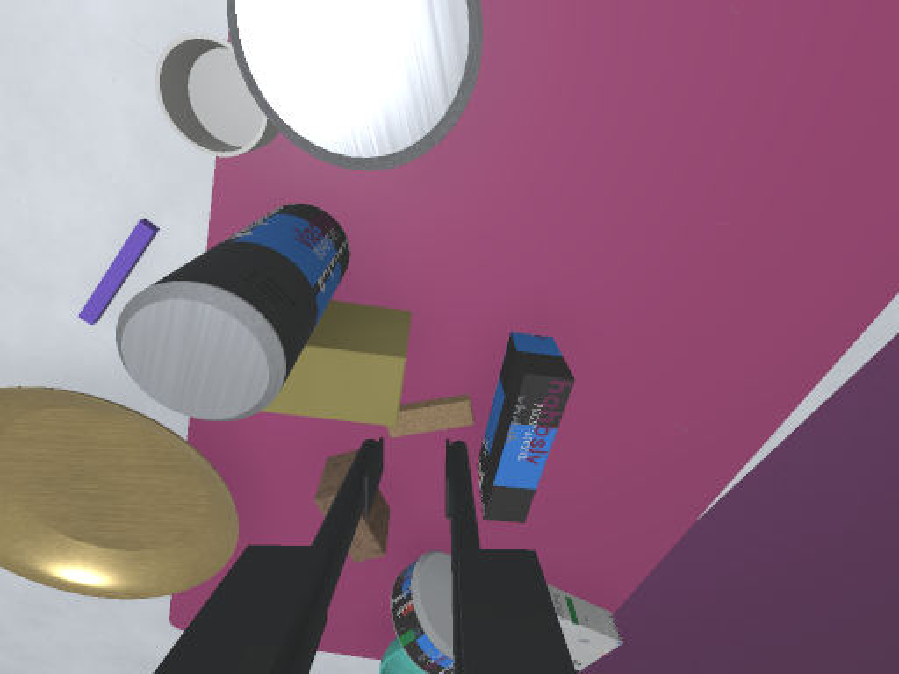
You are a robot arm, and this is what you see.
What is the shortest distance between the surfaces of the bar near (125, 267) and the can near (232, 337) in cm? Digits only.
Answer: 5.8
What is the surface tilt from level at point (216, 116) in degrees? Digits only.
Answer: 0
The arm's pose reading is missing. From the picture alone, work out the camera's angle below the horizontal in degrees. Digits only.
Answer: 62
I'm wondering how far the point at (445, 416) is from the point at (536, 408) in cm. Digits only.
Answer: 7.9
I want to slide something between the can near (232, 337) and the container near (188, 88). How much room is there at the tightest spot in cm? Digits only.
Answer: 2.9
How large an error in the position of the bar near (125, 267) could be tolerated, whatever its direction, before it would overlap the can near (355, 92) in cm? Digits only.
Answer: 12.8
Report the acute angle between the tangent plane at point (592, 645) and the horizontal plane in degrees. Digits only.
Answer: 0
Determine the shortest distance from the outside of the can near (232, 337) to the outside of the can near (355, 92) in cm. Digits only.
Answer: 4.7
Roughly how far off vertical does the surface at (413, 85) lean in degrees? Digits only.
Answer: 90
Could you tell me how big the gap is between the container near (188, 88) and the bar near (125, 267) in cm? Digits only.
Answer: 6.6
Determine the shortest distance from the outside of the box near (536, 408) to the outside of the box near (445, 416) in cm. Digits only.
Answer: 1.1
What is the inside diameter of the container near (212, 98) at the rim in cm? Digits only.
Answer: 4.5
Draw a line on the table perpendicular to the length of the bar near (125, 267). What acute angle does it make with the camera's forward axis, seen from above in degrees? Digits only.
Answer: 46
